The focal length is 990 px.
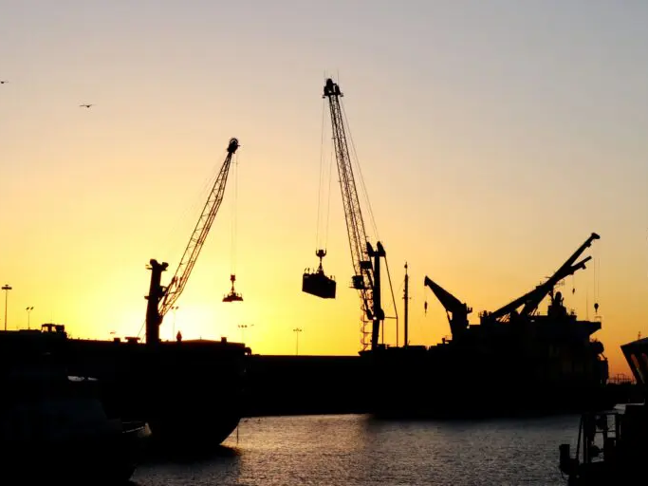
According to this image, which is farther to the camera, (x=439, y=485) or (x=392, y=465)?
(x=392, y=465)

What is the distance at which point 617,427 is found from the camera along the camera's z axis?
35379 millimetres

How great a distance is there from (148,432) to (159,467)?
11474 mm

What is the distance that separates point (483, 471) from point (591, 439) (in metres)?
39.4

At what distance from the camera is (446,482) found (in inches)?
2696

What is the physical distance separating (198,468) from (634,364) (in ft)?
151

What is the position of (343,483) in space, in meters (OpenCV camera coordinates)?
(1.36, 16.41, 67.27)

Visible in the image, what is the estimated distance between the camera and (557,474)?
2855 inches

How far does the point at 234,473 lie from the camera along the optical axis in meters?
71.7

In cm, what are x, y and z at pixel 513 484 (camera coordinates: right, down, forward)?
(1283, 1634, 6685)

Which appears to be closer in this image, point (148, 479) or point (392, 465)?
point (148, 479)

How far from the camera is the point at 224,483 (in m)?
66.0

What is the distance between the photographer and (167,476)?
6794 centimetres

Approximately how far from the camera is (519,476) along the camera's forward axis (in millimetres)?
71675

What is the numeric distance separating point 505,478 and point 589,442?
34.4 m

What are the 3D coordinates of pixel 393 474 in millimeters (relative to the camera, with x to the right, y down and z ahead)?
(5135, 17140, 73191)

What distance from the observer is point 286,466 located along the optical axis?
77219 millimetres

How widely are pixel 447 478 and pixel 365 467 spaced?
29.5 ft

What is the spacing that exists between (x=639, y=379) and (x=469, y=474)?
41.8 metres

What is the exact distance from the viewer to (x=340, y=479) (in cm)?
6946
